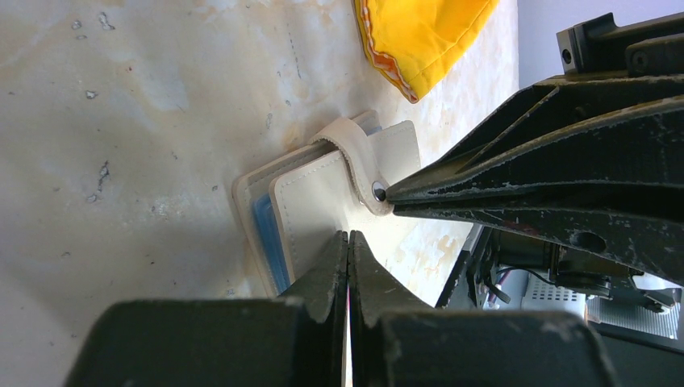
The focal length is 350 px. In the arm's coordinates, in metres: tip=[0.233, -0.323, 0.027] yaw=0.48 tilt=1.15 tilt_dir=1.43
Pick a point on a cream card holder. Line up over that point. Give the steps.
Cream card holder: pixel (305, 197)
Spot straight below the gripper: (347, 238)
Gap right in the picture ≈ -0.024 m
Gap up in the picture ≈ 0.018 m
Picture right, in the arm's axes = (cos(yaw), sin(yaw)) = (cos(0.48), sin(0.48)) = (0.887, 0.462)
Picture up, in the arm's axes = (-sin(yaw), cos(yaw)) = (-0.462, 0.887)
Move = gap right * picture right + gap up * picture up = -0.024 * (0.887, 0.462) + 0.018 * (-0.462, 0.887) = (-0.030, 0.005) m
Goal = tip + move = (0.233, -0.323) + (-0.030, 0.005) = (0.203, -0.318) m
Length of the move = sqrt((-0.030)^2 + 0.005^2) = 0.030 m
Lined up before the move (within 0.02 m)? 0.030 >= 0.02, so no
